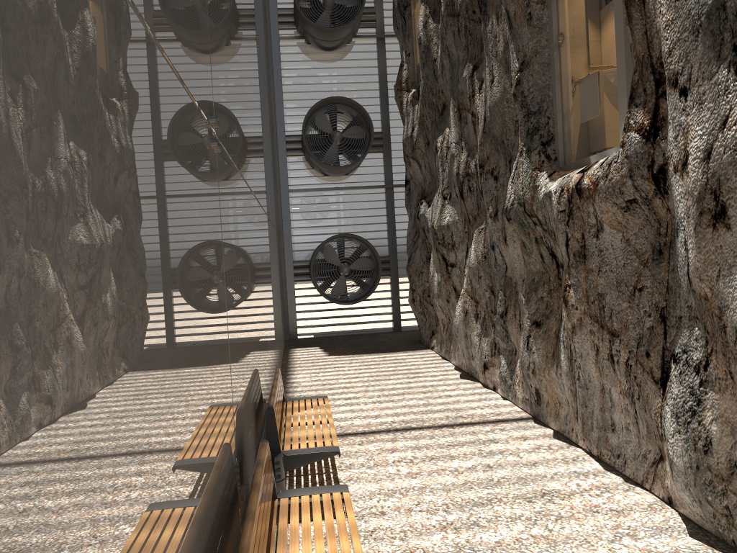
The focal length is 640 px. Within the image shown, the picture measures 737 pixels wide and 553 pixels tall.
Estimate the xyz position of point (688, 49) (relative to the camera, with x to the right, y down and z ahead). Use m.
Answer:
(1.91, -1.35, 3.81)

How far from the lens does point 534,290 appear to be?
22.4 feet

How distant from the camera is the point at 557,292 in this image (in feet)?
21.1

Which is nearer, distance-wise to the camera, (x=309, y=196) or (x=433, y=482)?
(x=433, y=482)

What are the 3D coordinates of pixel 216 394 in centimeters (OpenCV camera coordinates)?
(-65, 50, 272)

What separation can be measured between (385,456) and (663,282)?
291 centimetres

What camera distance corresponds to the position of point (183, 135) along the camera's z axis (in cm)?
229

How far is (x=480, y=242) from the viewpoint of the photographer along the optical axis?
871cm

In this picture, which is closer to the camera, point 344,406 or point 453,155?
point 344,406

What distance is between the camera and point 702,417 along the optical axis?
3.87 meters

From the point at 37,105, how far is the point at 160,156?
894 mm

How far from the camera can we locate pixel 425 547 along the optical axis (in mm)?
4046

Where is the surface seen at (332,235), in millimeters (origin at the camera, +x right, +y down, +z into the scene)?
(-894, -1018, 15700)

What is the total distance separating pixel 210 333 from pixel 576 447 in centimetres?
434

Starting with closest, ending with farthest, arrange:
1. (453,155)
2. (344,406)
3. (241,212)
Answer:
1. (241,212)
2. (344,406)
3. (453,155)

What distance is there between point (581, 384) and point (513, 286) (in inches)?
86.9

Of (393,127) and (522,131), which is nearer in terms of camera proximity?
(522,131)

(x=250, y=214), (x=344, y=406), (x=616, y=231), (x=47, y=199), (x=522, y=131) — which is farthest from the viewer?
(x=344, y=406)

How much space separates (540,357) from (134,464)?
575 centimetres

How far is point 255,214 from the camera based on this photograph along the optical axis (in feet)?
20.2

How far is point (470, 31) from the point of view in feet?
28.3

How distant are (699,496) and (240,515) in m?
2.75

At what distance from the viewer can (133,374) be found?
1.42 meters
